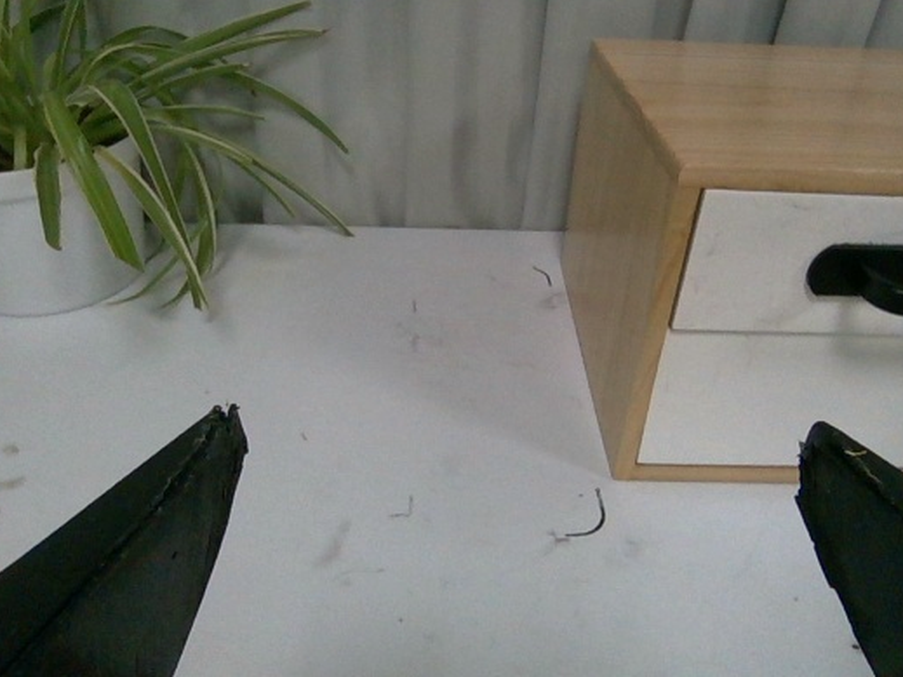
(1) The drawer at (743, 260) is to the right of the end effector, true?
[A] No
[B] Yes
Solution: [B] Yes
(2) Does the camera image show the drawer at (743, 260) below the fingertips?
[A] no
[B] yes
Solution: [A] no
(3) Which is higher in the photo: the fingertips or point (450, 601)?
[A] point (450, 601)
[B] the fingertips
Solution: [B] the fingertips
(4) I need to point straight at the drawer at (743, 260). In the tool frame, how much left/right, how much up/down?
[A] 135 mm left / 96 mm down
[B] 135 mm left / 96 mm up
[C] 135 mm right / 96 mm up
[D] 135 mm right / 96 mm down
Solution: [D] 135 mm right / 96 mm down
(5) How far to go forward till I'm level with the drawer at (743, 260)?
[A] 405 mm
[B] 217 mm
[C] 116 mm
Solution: [B] 217 mm
